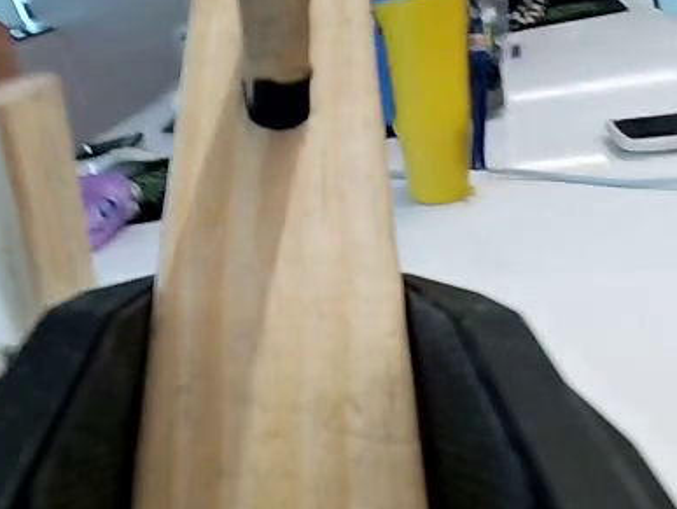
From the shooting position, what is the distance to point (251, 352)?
8.0 cm

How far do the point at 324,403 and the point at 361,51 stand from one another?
7.0 cm

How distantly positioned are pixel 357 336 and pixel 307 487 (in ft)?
0.07

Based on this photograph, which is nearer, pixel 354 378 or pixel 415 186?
pixel 354 378

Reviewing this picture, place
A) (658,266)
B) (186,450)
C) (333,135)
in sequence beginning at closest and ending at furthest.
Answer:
1. (186,450)
2. (333,135)
3. (658,266)

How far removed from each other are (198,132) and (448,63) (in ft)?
1.44

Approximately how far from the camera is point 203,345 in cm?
8.1

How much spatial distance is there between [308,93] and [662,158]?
55.4 cm

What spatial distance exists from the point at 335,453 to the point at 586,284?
0.38m

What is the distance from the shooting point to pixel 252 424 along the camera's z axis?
7.5cm

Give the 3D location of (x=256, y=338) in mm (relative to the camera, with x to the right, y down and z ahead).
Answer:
(-13, 13, 81)

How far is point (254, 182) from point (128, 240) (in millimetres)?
605

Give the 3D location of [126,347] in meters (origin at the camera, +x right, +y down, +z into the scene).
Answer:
(-0.030, 0.013, 0.073)

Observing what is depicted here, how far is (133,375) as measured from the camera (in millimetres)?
75

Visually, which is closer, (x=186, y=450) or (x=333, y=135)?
(x=186, y=450)

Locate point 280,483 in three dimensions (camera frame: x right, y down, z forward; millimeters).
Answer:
(-8, 31, 71)

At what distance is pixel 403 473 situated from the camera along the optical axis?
0.07 meters

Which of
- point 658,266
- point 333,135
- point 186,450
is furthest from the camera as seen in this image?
point 658,266

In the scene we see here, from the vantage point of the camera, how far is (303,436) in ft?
0.24

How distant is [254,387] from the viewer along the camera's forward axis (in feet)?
0.26

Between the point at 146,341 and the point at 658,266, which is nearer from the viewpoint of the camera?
the point at 146,341

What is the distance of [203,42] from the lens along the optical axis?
0.354 ft

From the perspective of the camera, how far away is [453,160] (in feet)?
1.77
